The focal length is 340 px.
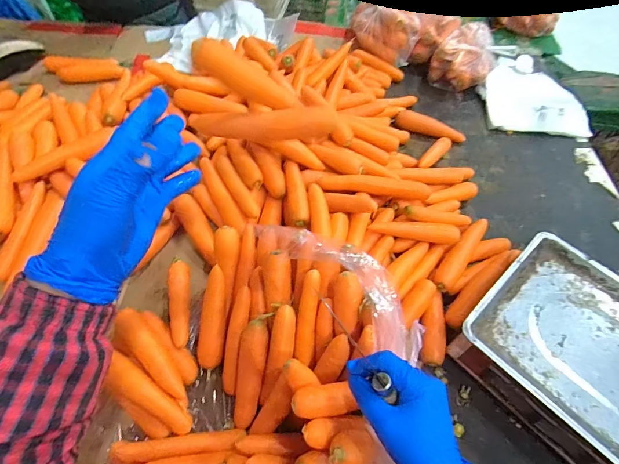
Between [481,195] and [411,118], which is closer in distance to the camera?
[481,195]

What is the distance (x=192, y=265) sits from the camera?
0.600 m

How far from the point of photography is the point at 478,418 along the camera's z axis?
500mm

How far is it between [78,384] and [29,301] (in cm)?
6.5

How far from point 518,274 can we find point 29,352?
1.871 ft

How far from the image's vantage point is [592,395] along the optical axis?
0.427 meters

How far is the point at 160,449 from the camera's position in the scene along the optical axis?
1.350ft

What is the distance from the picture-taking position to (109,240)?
0.228 m

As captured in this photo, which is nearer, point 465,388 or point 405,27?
point 465,388

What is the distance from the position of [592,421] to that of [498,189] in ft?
1.476

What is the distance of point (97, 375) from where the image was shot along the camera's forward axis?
9.46 inches

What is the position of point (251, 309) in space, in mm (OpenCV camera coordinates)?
(-84, 112, 490)

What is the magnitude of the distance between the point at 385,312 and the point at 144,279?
0.419 meters

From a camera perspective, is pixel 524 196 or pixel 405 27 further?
pixel 405 27

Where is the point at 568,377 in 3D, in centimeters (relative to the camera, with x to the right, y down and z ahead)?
(33.1, 18.6, 43.3)

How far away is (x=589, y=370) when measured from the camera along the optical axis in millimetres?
444

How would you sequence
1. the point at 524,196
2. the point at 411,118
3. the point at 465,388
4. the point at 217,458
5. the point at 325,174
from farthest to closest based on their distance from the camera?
1. the point at 411,118
2. the point at 524,196
3. the point at 325,174
4. the point at 465,388
5. the point at 217,458

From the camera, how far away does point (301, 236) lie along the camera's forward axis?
449 mm

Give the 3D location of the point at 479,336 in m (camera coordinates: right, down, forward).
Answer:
(0.232, 0.142, 0.462)

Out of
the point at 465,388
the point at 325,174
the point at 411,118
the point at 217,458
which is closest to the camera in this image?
the point at 217,458

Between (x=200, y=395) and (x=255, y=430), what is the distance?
0.323ft

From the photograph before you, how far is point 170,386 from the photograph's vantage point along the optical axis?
0.463 m

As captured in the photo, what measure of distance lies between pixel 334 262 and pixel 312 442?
0.205m
